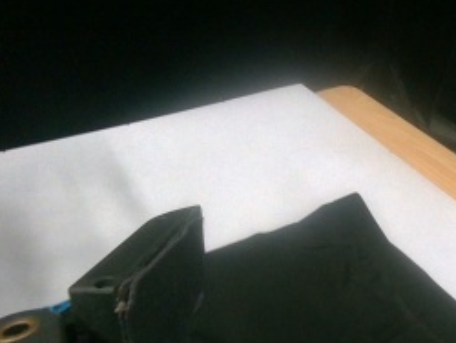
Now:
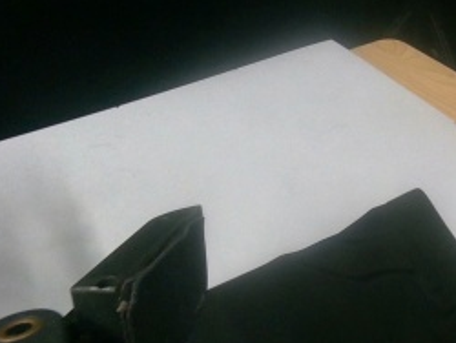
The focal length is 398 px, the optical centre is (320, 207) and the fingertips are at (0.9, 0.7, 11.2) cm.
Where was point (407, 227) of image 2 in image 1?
[347, 218]
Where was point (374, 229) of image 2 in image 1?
[323, 218]
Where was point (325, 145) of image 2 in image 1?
[292, 162]
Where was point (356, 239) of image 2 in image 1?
[310, 225]
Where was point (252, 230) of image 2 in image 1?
[235, 218]
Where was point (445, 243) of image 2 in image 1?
[373, 230]
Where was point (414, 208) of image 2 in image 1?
[353, 206]
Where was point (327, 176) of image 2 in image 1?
[292, 183]
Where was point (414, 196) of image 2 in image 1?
[354, 198]
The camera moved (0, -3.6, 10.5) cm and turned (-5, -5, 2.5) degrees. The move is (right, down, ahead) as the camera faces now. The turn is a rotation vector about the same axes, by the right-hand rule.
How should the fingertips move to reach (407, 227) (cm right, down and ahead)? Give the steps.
In image 1: (347, 218)
Lens distortion: small
Corrected for the turn = (347, 218) rotated by (5, 5, -2.5) degrees = (382, 181)
Disparity in y = 181 − 227 = -46 px
Pixels from centre = 181 − 207 = -26 px
Depth = (focal length × move down − pixels from centre × move ahead) / disparity = (398 × (-3.6) − (-26) × 10.5) / (-46) = (-1432.8 − (-273)) / (-46) = -1159.8 / (-46) = 25.2 cm
Right of the camera = (x − centre x) × depth / focal length = (407 − 320) × 25.2 / 398 = 5.5 cm
Down from the camera = (y − centre y) × depth / focal length = (227 − 207) × 25.2 / 398 = 1.3 cm
Offset = (right, down, depth) − fingertips = (5.5, 1.3, 25.2) − (0.9, 0.7, 11.2) = (4.6, 0.6, 14.0) cm
Between the fingers? no
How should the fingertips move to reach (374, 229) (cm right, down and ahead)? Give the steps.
In image 1: (323, 218)
Lens distortion: small
Corrected for the turn = (323, 218) rotated by (5, 5, -2.5) degrees = (358, 182)
Disparity in y = 182 − 229 = -47 px
Pixels from centre = 182 − 207 = -25 px
Depth = (focal length × move down − pixels from centre × move ahead) / disparity = (398 × (-3.6) − (-25) × 10.5) / (-47) = (-1432.8 − (-262.5)) / (-47) = -1170.3 / (-47) = 24.9 cm
Right of the camera = (x − centre x) × depth / focal length = (374 − 320) × 24.9 / 398 = 3.4 cm
Down from the camera = (y − centre y) × depth / focal length = (229 − 207) × 24.9 / 398 = 1.4 cm
Offset = (right, down, depth) − fingertips = (3.4, 1.4, 24.9) − (0.9, 0.7, 11.2) = (2.5, 0.7, 13.7) cm
Between the fingers? no
